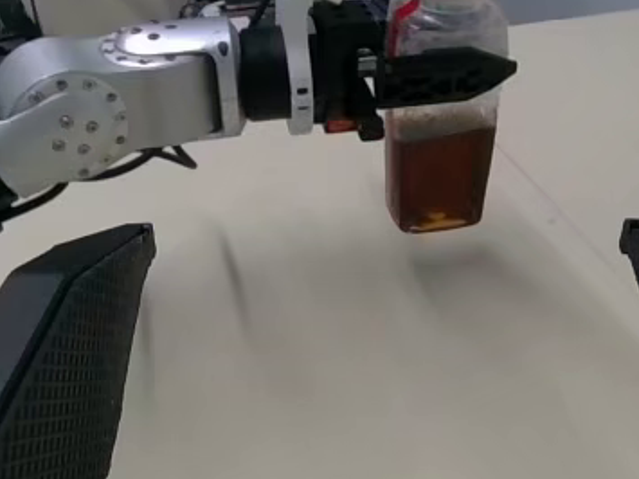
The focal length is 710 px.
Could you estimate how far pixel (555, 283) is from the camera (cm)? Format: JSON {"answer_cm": 44.0}
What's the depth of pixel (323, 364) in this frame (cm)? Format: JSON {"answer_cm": 39.4}
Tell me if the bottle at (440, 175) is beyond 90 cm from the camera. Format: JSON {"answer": false}
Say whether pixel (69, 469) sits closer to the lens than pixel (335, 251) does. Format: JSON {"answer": true}
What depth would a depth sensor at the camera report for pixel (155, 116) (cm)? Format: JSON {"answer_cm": 34.1}
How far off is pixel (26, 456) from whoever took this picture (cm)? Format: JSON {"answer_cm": 6.4}
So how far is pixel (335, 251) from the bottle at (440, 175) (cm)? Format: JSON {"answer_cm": 9.1}
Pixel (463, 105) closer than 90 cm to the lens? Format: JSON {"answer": true}
